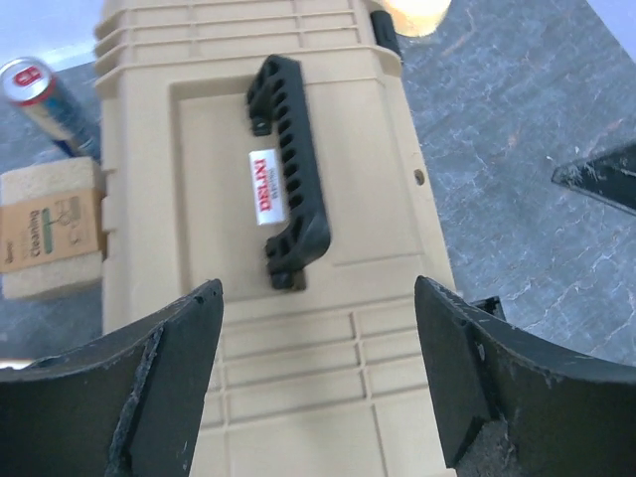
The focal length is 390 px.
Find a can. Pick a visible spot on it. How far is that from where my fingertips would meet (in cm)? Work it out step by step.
Where the fingertips would meet: pixel (318, 291), depth ~ 14.9 cm
Can: pixel (45, 105), depth ~ 37.0 cm
Ahead = object depth - fingertip depth = 37.0 - 14.9 = 22.1 cm
Right of the fingertips ~ -26.6 cm
Down from the fingertips ~ -14.8 cm
Total distance = sqrt(ahead**2 + right**2 + down**2) = sqrt(22.1**2 + (-26.6)**2 + (-14.8)**2) = 37.6 cm
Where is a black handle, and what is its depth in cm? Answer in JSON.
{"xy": [287, 183], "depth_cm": 22.9}
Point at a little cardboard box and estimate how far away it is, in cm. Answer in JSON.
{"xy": [52, 242], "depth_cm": 40.9}
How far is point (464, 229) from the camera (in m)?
0.51
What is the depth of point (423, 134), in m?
0.54
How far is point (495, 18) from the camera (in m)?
0.62
